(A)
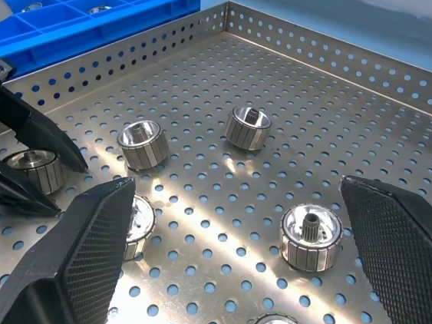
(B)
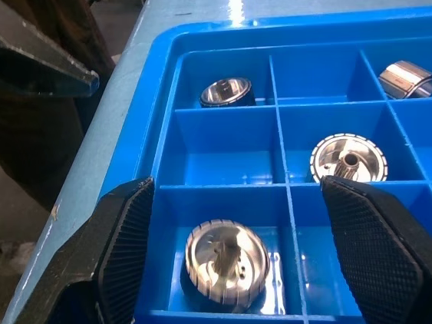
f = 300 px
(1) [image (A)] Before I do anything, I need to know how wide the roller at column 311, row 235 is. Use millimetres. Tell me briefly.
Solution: Approximately 39 mm.
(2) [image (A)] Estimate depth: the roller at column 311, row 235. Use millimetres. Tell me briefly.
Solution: 191 mm.
